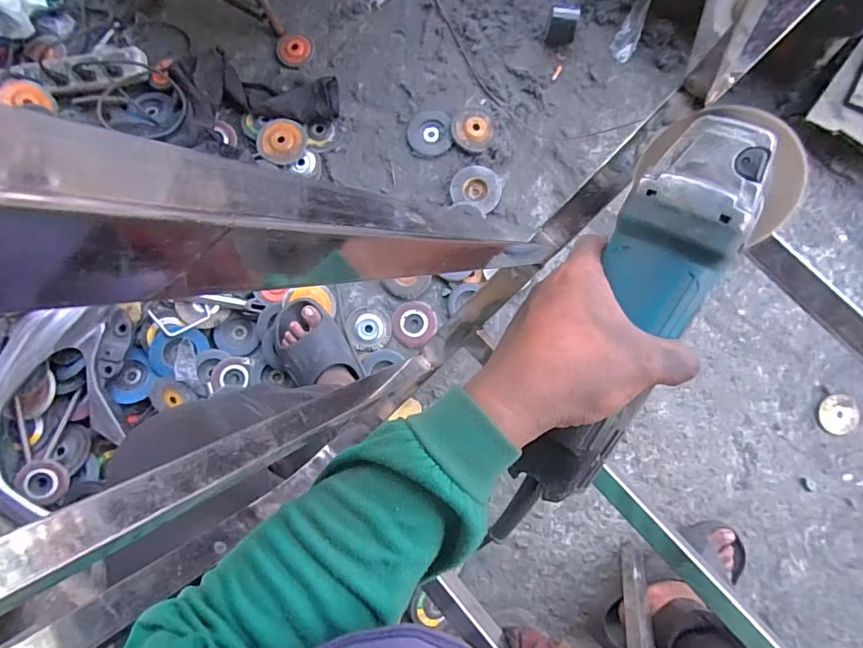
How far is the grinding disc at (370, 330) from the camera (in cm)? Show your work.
Endpoints: (345, 329), (391, 329)
Physical size: about 8.8 cm
Size in the image = 391 - 345 = 46 px
Focal length: about 480 px
Distance from the camera = focal length * physical size / size in the image = 480 * 8.8 / 46 = 91.8 cm
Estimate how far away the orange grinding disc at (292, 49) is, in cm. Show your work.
Endpoints: (275, 50), (313, 50)
Physical size: about 7.8 cm
Size in the image = 313 - 275 = 38 px
Distance from the camera = focal length * physical size / size in the image = 480 * 7.8 / 38 = 98.5 cm
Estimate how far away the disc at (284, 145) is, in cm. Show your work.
Endpoints: (256, 142), (307, 142)
Physical size: about 10.2 cm
Size in the image = 307 - 256 = 51 px
Distance from the camera = focal length * physical size / size in the image = 480 * 10.2 / 51 = 96.0 cm
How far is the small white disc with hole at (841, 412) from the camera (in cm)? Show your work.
Endpoints: (816, 415), (860, 415)
Physical size: about 8.0 cm
Size in the image = 860 - 816 = 44 px
Distance from the camera = focal length * physical size / size in the image = 480 * 8.0 / 44 = 87.3 cm
